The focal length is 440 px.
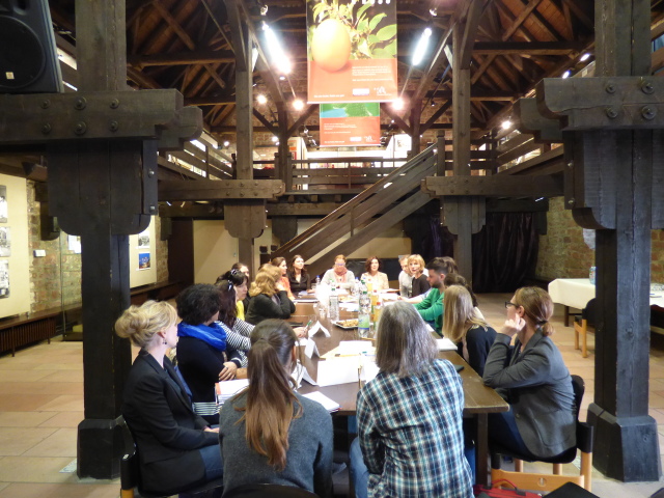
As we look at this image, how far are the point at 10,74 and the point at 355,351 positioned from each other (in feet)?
8.62

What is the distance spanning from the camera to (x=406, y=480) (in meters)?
1.56

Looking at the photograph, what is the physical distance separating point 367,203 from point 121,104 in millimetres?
5776

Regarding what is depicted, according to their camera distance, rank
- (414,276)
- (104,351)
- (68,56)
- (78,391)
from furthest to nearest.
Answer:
(68,56), (414,276), (78,391), (104,351)

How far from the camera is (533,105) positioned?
2.90 m

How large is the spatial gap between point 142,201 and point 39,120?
0.74m

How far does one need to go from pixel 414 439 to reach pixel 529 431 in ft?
3.39

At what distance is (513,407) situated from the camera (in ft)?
7.70

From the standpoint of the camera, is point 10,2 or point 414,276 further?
point 414,276

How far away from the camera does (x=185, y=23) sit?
8.04 meters

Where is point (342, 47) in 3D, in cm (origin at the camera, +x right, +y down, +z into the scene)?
(15, -280, 614)

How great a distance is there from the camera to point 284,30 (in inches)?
344

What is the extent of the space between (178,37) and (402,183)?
4.99m

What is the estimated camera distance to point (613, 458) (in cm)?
275

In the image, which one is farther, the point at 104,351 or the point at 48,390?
the point at 48,390

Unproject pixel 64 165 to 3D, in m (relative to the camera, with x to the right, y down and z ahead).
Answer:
(-1.71, -0.53, 2.83)

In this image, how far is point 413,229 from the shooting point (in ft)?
39.2

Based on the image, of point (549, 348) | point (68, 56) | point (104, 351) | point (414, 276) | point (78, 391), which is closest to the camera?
point (549, 348)

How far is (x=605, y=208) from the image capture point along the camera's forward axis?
2.72 meters

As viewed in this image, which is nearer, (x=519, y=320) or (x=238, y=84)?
(x=519, y=320)

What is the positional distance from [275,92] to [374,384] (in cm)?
927

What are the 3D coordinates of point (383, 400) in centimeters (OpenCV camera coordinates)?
(18, 54, 158)

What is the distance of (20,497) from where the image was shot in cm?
267
